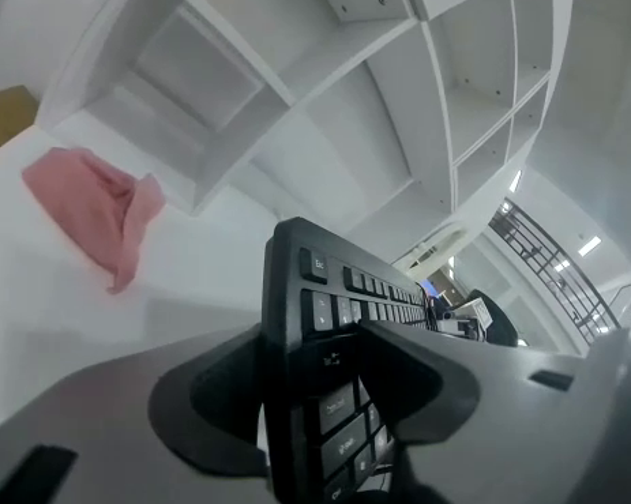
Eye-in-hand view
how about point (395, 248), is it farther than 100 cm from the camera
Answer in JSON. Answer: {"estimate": false}
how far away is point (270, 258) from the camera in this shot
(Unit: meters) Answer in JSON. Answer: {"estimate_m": 0.100}
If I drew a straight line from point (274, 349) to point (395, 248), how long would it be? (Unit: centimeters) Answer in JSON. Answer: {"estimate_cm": 66.7}
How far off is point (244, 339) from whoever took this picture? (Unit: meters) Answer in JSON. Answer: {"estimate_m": 0.089}
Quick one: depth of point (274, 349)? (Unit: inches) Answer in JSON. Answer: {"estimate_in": 3.5}
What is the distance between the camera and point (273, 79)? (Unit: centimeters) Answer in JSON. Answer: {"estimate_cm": 21.1}
